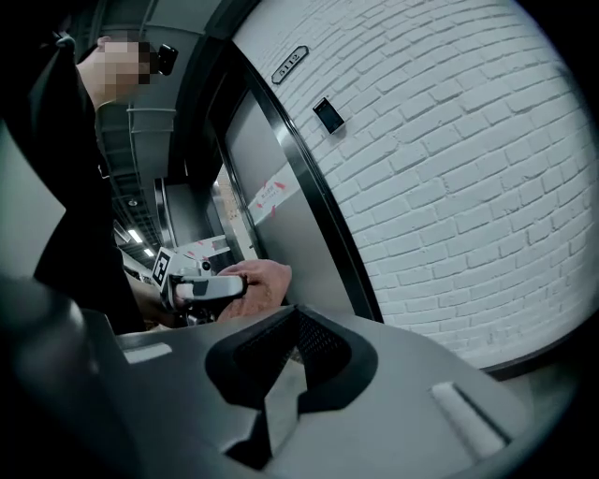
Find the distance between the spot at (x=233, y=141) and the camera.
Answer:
I'd say 126.0 centimeters.
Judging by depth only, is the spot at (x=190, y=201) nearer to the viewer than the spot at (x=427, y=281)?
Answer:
No.
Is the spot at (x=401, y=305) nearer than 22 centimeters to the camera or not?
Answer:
No.
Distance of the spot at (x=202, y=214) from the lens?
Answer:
191.1 centimeters, roughly.
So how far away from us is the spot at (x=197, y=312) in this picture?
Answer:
Somewhere near 17.4 centimeters.
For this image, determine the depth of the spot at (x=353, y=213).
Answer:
Around 50.1 centimeters.
